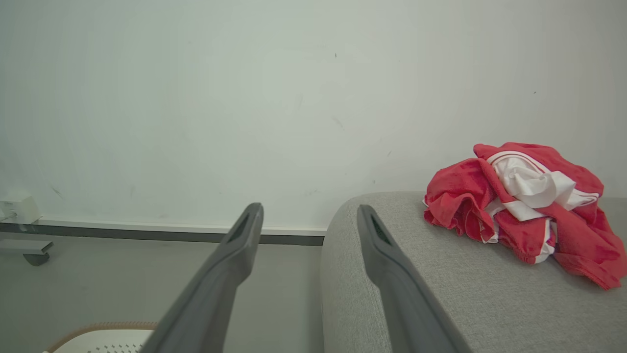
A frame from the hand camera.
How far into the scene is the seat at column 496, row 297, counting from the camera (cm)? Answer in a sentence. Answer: Relative to the camera, the seat at column 496, row 297 sits at a depth of 24.6 cm.
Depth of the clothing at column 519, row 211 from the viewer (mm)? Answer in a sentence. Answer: The z-distance from the camera to the clothing at column 519, row 211 is 283 mm.
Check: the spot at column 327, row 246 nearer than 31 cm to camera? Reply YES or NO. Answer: NO
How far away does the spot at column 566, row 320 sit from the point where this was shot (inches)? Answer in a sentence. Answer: In this image, the depth of the spot at column 566, row 320 is roughly 8.3 in.
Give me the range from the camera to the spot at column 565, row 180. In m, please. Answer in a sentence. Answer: The distance from the camera to the spot at column 565, row 180 is 0.250 m.
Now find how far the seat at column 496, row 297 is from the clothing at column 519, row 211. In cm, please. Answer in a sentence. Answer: The estimated distance from the seat at column 496, row 297 to the clothing at column 519, row 211 is 11.3 cm.
